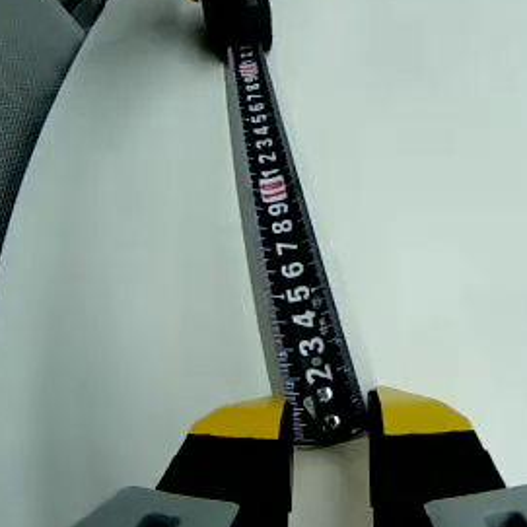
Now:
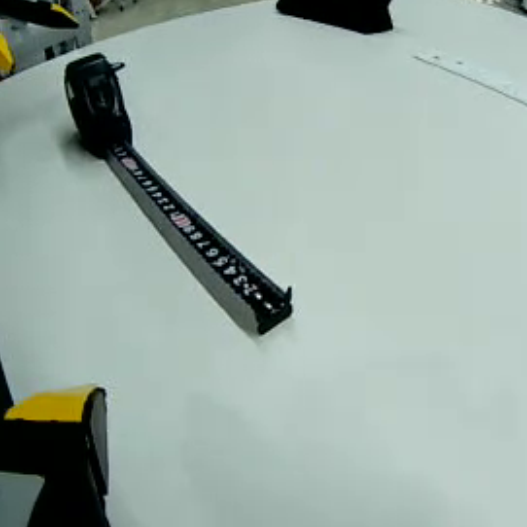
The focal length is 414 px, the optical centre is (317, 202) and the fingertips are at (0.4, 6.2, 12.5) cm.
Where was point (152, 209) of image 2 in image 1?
[241, 144]
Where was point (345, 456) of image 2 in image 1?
out of view
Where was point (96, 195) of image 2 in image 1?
[190, 114]
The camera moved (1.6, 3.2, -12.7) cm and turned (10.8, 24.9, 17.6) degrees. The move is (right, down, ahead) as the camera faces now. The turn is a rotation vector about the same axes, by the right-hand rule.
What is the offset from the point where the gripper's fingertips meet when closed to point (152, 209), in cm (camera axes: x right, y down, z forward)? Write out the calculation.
Match in image 1: (241, 144)
Lens distortion: too large to triangulate
Depth ≈ 28.1 cm
Right of the camera ≈ -11.9 cm
Down from the camera ≈ 0.5 cm
From the fingertips = (right, down, depth) − fingertips = (-11.9, 0.5, 28.1) − (0.4, 6.2, 12.5) = (-12.3, -5.7, 15.6) cm
Would closing now pinch that exact spot? no
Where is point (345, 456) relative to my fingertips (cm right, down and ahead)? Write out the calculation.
Match in image 1: out of view, so can't triangulate
Depth ≈ 16.6 cm
Right of the camera ≈ 1.3 cm
Down from the camera ≈ 11.8 cm
From the fingertips = (right, down, depth) − fingertips = (1.3, 11.8, 16.6) − (0.4, 6.2, 12.5) = (0.9, 5.6, 4.1) cm
Would closing now pinch that exact spot? no
